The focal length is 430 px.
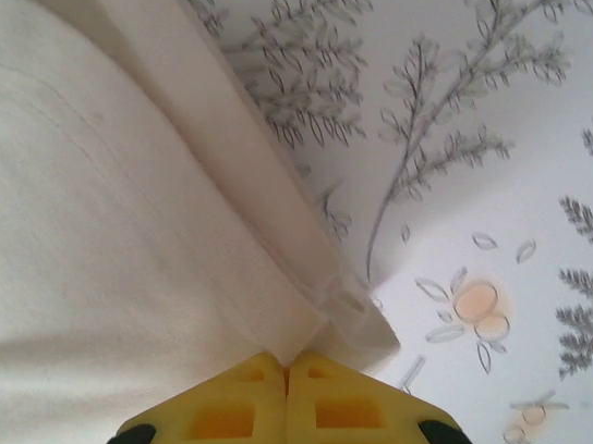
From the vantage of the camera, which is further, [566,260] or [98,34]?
[566,260]

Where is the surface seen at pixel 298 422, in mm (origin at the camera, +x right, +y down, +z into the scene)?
(0, 30, 64)

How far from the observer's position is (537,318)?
0.411 feet

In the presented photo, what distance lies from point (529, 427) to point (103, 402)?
129 mm

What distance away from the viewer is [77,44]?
98 mm

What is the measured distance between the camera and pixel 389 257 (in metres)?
0.12

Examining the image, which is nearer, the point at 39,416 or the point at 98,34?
the point at 98,34

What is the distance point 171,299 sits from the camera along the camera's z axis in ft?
0.36

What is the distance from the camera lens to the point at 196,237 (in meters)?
0.10

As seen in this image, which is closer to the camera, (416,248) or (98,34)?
(98,34)

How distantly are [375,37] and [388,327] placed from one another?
0.08 metres

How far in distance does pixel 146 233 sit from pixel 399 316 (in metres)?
0.07

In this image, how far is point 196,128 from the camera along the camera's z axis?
101 mm

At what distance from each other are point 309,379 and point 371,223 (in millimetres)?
51

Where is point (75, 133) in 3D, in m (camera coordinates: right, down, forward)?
(-0.055, -0.022, 0.103)

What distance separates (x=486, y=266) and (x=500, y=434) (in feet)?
0.19

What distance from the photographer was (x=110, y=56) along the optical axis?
0.10 m

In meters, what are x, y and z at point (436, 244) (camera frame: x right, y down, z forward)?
(0.039, 0.006, 0.119)

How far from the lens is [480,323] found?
0.12 m

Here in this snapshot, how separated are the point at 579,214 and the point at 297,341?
0.278ft

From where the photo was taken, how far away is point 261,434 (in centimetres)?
6.1
